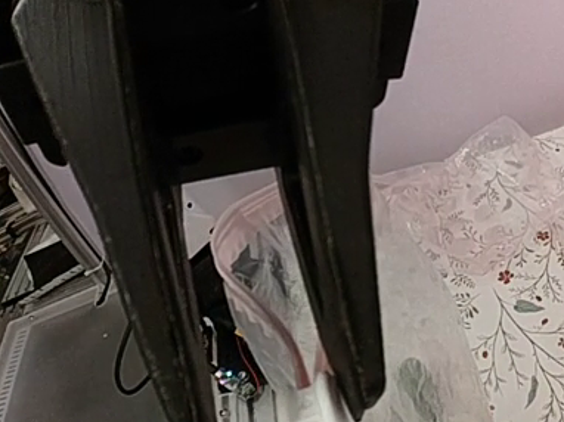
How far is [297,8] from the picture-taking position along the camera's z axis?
8.1cm

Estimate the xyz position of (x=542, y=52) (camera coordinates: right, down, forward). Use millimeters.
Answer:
(384, -243, 659)

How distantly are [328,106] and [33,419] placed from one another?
28.66 inches

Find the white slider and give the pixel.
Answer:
(334, 416)

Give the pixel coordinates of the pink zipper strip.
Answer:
(251, 298)

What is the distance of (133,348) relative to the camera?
65.8 cm

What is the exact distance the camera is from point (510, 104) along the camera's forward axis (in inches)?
27.71

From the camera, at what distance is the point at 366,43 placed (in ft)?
0.268

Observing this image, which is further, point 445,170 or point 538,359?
point 445,170

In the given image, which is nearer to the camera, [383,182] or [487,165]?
[487,165]

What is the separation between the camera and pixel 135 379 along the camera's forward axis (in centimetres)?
61.2

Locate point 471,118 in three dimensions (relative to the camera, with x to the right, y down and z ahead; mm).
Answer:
(284, -141, 715)

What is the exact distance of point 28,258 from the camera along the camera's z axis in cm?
92.4

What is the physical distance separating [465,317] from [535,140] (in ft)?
1.093

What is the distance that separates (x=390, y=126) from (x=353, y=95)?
0.649 m

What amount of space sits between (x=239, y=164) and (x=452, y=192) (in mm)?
573

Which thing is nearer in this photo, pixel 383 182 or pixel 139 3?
pixel 139 3

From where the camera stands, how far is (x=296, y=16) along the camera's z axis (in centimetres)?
8.0

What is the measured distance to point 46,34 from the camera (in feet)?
0.246
